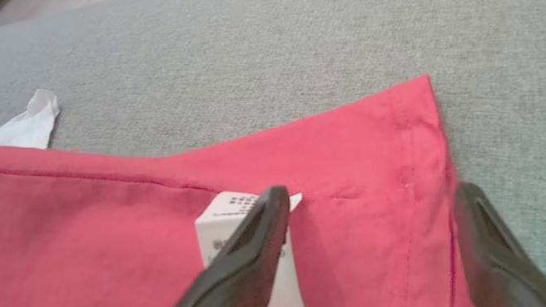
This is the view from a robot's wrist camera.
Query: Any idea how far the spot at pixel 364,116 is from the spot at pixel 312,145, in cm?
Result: 2.4cm
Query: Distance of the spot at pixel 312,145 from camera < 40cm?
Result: Yes
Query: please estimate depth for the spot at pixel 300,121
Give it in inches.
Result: 6.9in
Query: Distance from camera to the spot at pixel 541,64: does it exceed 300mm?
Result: No
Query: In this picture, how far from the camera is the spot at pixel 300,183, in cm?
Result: 15.4cm
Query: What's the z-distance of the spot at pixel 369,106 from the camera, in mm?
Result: 161mm
